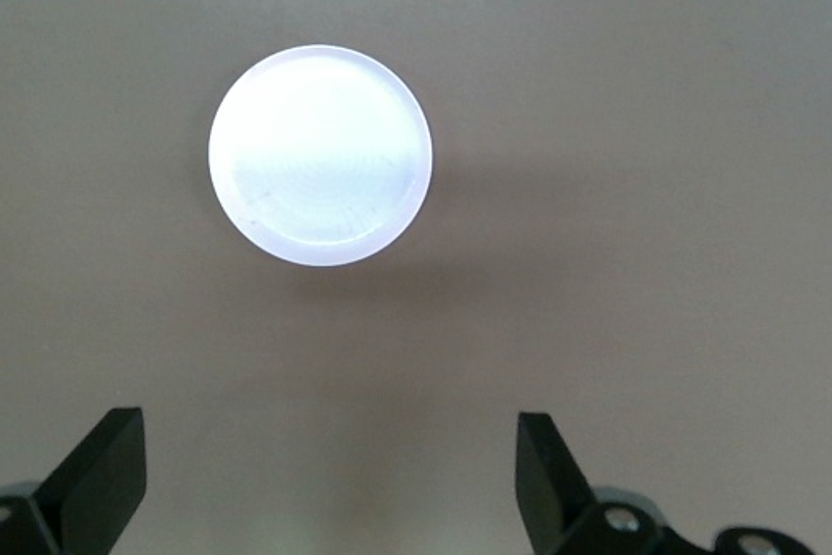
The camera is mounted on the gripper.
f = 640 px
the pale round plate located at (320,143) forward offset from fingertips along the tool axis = 38.1cm
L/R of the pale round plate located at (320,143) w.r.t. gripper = left
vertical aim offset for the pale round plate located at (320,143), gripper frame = 6.0cm up
